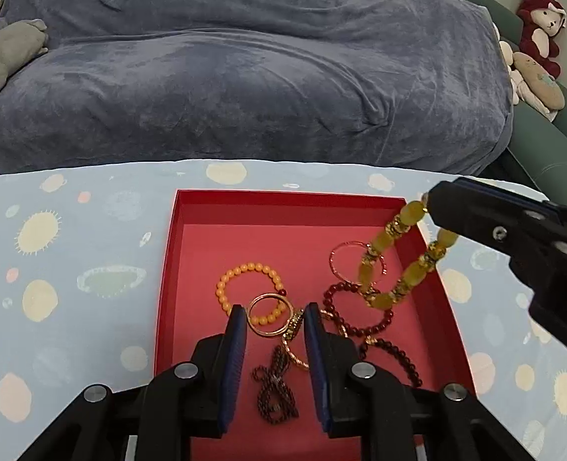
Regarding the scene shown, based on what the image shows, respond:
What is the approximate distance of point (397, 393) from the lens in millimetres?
67

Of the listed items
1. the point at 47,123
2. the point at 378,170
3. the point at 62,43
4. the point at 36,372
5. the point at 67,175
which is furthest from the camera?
the point at 62,43

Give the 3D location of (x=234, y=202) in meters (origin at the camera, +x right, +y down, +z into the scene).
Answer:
(-0.048, -0.028, 0.296)

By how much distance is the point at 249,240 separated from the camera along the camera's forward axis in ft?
1.020

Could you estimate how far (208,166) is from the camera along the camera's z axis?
375 millimetres

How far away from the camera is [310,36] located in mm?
934

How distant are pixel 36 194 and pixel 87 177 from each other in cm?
8.0

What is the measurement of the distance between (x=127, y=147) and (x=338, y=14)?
86.8 cm

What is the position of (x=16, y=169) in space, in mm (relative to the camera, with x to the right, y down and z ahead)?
(-788, -185, 634)

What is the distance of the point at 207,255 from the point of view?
292mm

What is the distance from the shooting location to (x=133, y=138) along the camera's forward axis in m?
0.700

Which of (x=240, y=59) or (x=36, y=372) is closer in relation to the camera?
(x=36, y=372)

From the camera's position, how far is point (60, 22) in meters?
0.760

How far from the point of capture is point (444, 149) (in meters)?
0.920

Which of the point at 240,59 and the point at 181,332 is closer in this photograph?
the point at 181,332

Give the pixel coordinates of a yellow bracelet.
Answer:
(392, 268)

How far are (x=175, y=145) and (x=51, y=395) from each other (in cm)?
68.9

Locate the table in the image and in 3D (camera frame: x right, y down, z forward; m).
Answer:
[24, 258], at (-0.287, 0.030, 0.248)

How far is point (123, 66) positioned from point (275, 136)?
0.479 m
